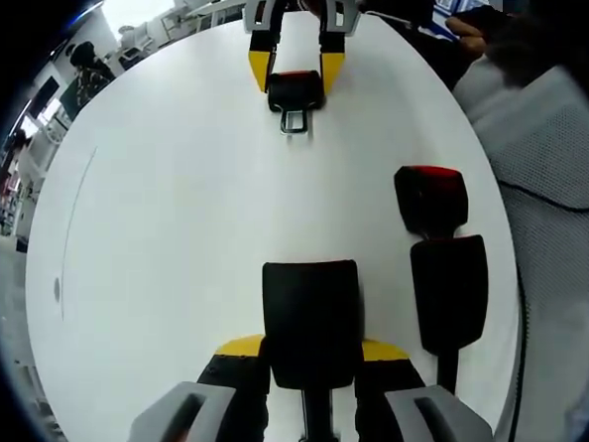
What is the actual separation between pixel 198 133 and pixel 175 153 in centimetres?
3.1

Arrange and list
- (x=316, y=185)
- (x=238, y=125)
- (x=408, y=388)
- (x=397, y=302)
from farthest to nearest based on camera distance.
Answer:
(x=238, y=125), (x=316, y=185), (x=397, y=302), (x=408, y=388)

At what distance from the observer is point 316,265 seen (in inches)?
3.99

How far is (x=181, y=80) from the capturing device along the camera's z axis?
0.787 feet

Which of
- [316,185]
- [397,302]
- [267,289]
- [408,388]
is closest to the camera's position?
[408,388]

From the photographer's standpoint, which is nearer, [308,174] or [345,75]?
[308,174]

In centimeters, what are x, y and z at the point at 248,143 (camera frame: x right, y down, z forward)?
(-4.1, -6.8, 17.4)

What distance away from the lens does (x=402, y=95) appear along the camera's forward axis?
0.609 ft

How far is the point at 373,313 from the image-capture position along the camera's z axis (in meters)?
0.12

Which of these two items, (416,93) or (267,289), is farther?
(416,93)

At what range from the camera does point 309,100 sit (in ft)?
0.55

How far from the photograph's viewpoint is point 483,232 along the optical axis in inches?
5.08

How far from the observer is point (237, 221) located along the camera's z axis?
15.1cm

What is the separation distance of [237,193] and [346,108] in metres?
0.13

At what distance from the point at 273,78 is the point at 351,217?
5.99 inches

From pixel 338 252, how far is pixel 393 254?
0.04 metres

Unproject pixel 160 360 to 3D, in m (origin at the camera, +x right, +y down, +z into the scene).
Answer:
(-0.116, 0.111, 0.120)

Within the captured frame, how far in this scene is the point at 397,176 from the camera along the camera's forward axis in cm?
13.6

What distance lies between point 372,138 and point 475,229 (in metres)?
0.12

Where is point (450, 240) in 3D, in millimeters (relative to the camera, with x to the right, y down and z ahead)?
(95, 10, 102)

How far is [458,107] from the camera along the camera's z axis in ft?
0.59

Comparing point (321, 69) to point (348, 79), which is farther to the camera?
point (348, 79)

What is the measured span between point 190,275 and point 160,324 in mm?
53
